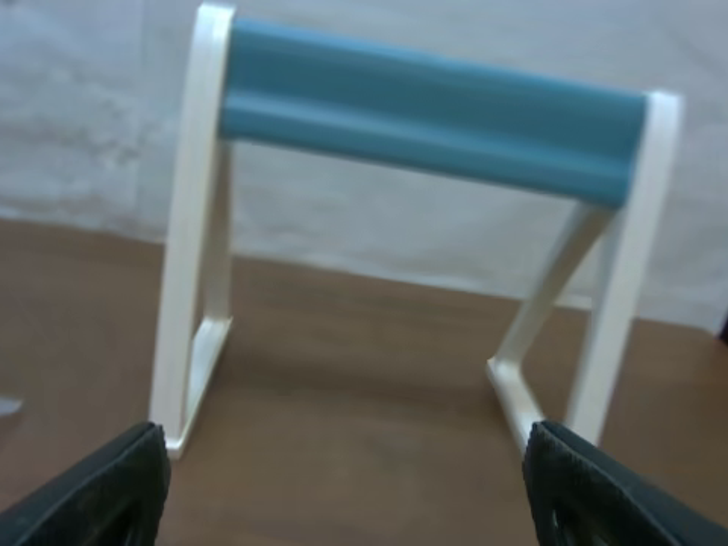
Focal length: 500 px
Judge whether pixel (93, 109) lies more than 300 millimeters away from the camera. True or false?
true
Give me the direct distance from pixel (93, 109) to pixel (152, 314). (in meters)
0.268 meters
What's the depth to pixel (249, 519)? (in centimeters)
29.9 centimeters
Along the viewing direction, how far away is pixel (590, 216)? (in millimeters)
352 millimeters
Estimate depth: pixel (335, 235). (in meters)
0.636 meters
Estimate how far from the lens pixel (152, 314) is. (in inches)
18.8 inches
